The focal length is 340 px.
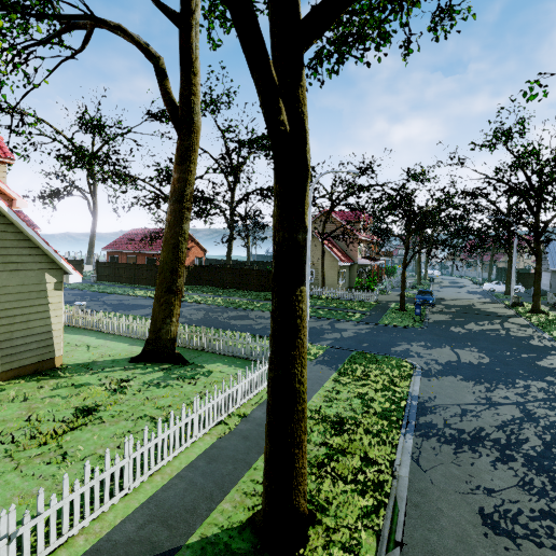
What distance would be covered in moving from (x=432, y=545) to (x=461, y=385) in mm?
8213

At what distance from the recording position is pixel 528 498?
712 cm

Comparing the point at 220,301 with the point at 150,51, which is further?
the point at 220,301

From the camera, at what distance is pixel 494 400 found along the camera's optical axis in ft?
38.5

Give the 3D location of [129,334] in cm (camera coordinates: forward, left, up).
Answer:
(1757, 747, -282)

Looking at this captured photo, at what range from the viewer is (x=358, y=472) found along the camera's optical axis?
303 inches

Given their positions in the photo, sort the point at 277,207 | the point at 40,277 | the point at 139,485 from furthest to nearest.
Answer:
the point at 40,277 > the point at 139,485 > the point at 277,207

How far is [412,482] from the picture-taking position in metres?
7.55

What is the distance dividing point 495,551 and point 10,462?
30.3 ft

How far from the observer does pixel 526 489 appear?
290 inches

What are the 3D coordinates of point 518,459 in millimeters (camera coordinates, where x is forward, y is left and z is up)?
(8428, -5747, -4311)

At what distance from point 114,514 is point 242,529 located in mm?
2267

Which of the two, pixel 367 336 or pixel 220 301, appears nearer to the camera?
pixel 367 336

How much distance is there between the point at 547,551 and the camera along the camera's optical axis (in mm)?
5899

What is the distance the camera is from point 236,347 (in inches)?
590

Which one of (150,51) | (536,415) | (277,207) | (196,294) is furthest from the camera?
(196,294)

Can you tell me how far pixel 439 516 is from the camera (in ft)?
21.6

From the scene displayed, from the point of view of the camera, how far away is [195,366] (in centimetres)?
1353

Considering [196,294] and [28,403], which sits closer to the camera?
[28,403]

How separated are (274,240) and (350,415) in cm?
683

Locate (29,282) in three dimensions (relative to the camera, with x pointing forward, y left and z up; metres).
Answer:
(11.77, 8.45, -0.14)

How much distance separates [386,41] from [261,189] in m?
37.1

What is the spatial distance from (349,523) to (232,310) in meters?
20.7
